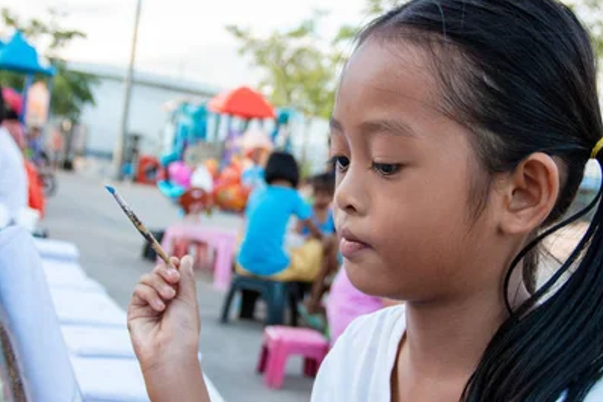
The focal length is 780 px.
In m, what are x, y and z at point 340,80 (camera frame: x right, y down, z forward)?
(0.06, -0.17, 1.12)

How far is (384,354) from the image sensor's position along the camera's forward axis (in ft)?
4.06

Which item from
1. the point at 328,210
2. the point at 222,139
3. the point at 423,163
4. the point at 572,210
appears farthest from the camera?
the point at 222,139

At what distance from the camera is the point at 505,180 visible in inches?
40.6

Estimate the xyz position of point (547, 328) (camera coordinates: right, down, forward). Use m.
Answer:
(0.32, 0.17, 1.03)

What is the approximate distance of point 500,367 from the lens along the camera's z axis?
3.35 ft

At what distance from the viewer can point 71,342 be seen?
7.05 ft

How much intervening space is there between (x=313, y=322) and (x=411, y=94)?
4.40 meters

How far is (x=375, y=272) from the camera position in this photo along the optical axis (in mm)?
1013

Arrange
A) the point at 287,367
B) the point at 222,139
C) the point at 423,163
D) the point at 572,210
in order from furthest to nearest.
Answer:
1. the point at 222,139
2. the point at 287,367
3. the point at 572,210
4. the point at 423,163

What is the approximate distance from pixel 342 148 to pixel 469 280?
0.81ft

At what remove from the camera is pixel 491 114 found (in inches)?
39.9

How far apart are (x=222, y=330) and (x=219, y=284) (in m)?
1.84

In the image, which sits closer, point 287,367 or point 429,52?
point 429,52

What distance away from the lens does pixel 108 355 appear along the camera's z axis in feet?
7.01

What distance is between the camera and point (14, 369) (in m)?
0.97

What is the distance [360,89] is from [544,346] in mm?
408

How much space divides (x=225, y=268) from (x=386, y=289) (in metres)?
6.70

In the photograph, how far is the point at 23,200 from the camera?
15.1ft

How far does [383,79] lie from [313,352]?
3.68 m

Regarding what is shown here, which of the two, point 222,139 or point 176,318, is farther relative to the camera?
point 222,139

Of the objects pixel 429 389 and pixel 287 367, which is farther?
pixel 287 367

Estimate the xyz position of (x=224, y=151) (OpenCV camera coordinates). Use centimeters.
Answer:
(-208, -133, 2101)
